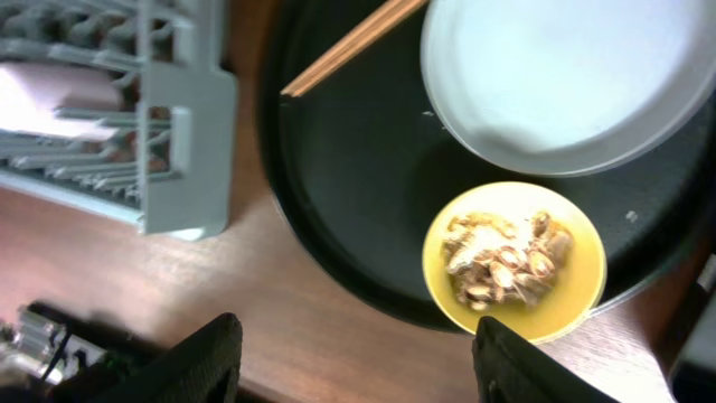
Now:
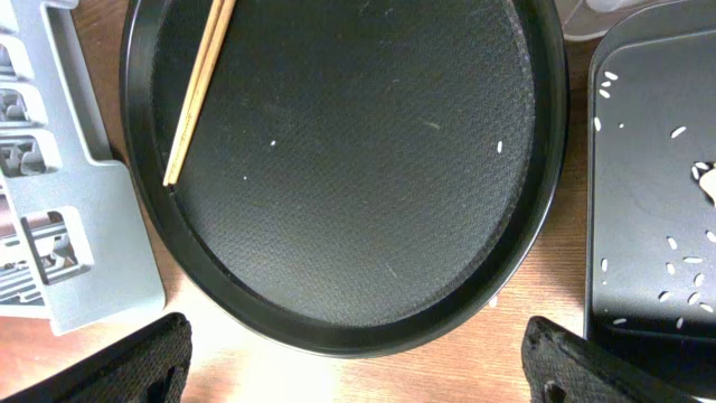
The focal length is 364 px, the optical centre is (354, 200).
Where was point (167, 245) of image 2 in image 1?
[264, 178]
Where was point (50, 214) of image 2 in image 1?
[162, 108]
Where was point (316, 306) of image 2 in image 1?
[403, 279]
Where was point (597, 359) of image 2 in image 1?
on the gripper
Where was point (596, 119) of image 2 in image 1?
out of view
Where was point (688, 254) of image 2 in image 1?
out of view
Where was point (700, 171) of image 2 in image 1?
out of view
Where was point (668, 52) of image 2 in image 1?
out of view
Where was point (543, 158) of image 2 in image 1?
[684, 222]
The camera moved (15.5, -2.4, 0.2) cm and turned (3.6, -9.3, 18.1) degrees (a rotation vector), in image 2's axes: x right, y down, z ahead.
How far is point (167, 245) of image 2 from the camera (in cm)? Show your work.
In image 1: (264, 178)
Lens distortion: small
With the camera's turn undone = (264, 178) rotated by (-3.6, 9.3, -18.1) degrees = (325, 220)
Disparity in x = 325 − 167 = 158 px
Pixels from centre = 325 − 354 = -29 px
Depth = (focal length × move right − pixels from centre × move ahead) ÷ disparity = (364 × 15.5 − (-29) × 0.2) ÷ 158 = (5642 − (-5.8)) ÷ 158 = 5647.8 ÷ 158 = 35.7 cm
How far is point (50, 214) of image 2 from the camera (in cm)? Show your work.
In image 1: (162, 108)
Lens distortion: small
With the camera's turn undone = (162, 108) rotated by (-3.6, 9.3, -18.1) degrees = (219, 187)
Disparity in x = 219 − 50 = 169 px
Pixels from centre = 219 − 354 = -135 px
Depth = (focal length × move right − pixels from centre × move ahead) ÷ disparity = (364 × 15.5 − (-135) × 0.2) ÷ 169 = (5642 − (-27)) ÷ 169 = 5669 ÷ 169 = 33.5 cm
